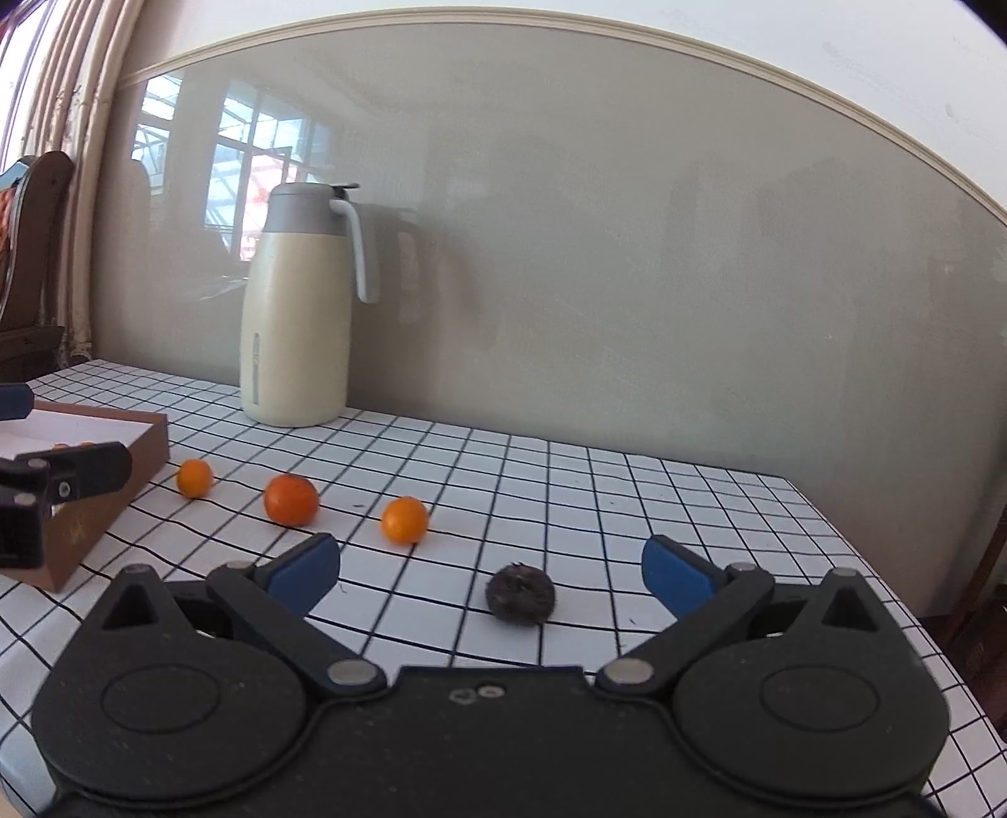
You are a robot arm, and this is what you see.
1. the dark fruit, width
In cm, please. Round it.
4
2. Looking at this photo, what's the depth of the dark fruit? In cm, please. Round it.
26
